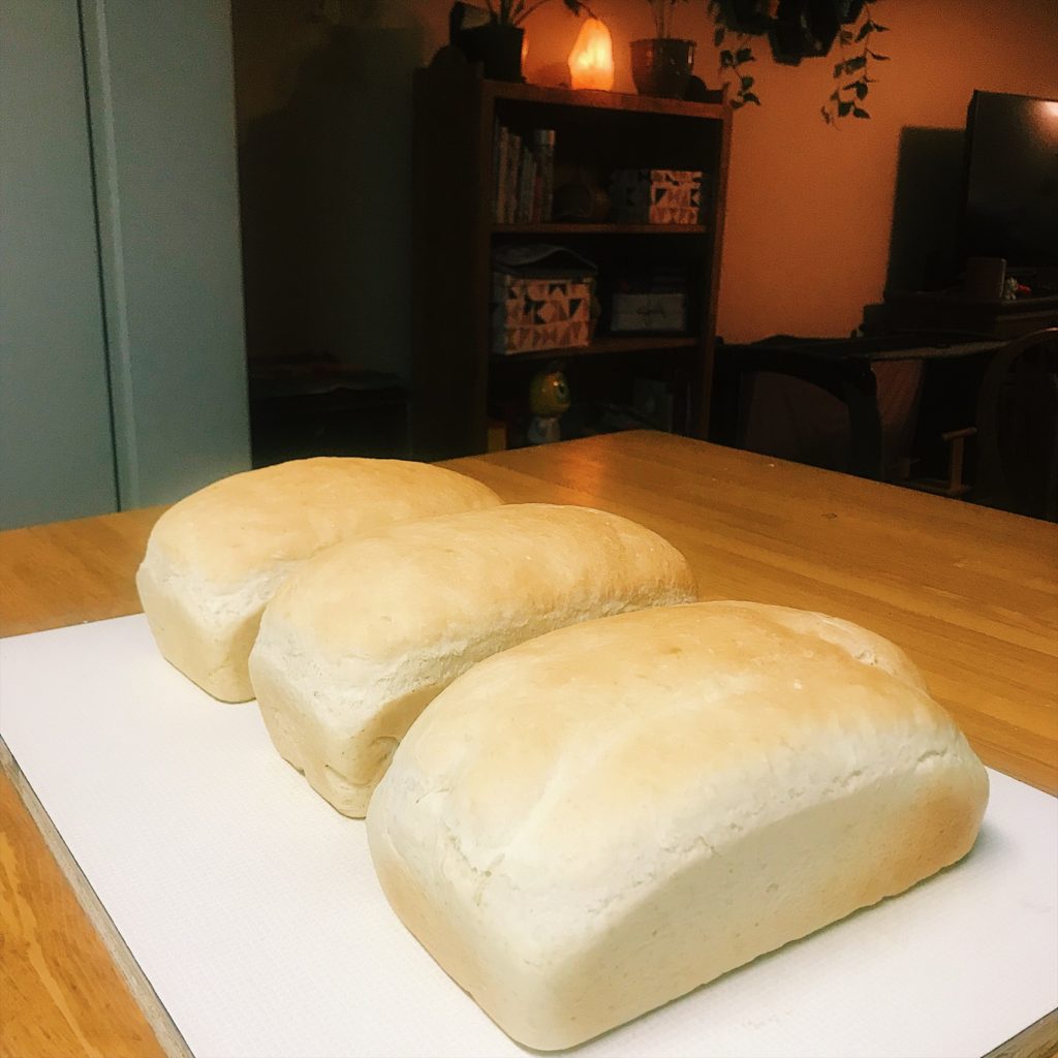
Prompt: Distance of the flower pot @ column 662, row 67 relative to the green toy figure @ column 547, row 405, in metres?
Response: 0.948 m

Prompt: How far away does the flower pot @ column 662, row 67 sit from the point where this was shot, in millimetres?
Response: 4277 mm

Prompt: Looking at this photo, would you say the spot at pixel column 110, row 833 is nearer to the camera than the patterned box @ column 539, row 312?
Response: yes

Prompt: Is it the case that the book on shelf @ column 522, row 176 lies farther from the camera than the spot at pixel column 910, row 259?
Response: no

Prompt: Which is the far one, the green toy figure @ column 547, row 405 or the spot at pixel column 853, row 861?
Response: the green toy figure @ column 547, row 405

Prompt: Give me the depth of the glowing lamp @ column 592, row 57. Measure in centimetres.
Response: 419.8 cm

